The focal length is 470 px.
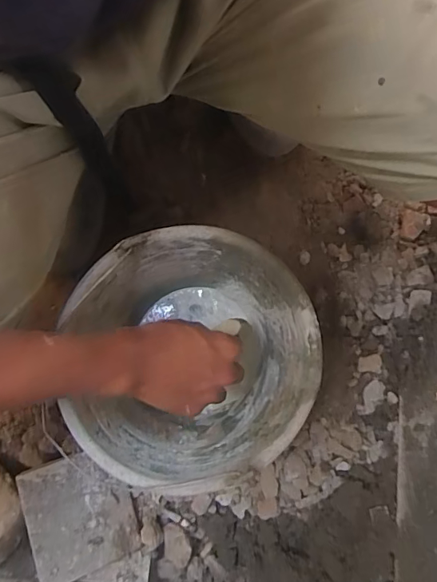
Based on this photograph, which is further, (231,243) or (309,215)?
(309,215)

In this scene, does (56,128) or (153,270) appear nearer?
(56,128)

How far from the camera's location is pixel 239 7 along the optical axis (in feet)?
1.231

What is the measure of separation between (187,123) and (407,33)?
38.2 cm

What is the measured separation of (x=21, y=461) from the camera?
61.2 centimetres

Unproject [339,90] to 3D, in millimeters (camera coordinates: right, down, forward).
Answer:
(96, -160, 369)

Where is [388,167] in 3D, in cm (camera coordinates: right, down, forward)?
(14.0, -10.2, 38.3)

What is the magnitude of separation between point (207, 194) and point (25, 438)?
395 mm

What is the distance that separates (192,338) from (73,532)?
1.036ft

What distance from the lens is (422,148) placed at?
1.150 ft

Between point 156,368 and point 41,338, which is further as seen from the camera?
point 156,368

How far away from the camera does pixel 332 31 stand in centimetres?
35.6

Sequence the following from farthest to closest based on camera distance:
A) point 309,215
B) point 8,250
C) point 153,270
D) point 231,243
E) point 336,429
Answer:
point 309,215 > point 336,429 > point 153,270 > point 231,243 > point 8,250

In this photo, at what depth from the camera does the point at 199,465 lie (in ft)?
1.590

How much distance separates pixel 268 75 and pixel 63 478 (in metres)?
0.504

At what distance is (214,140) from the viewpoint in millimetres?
667

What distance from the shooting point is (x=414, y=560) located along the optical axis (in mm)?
550

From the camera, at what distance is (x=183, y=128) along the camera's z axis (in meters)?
0.667

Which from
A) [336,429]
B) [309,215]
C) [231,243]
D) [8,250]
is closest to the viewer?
[8,250]

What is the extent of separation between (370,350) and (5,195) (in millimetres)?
457

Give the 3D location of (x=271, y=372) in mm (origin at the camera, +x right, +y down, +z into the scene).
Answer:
(61, 93, 550)

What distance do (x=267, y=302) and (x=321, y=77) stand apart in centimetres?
24.7

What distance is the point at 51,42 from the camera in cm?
31.1
